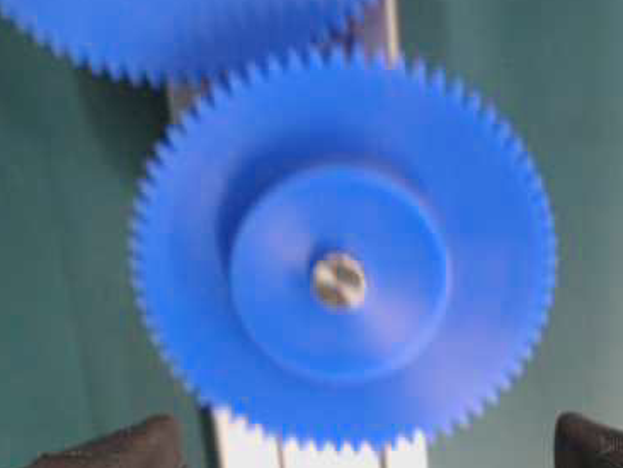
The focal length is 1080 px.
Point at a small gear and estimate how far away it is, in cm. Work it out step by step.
Pixel: (344, 239)
Edges: (136, 215), (553, 286)
Size in pixels = √((553 - 136)² + (286 - 215)²) = 423 px
Physical size ≈ 10.1 cm
Depth = focal length · physical size / size in pixels = 1080 · 10.1 / 423 = 25.8 cm
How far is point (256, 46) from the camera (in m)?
0.258
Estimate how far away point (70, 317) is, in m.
0.338
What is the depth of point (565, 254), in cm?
32.8
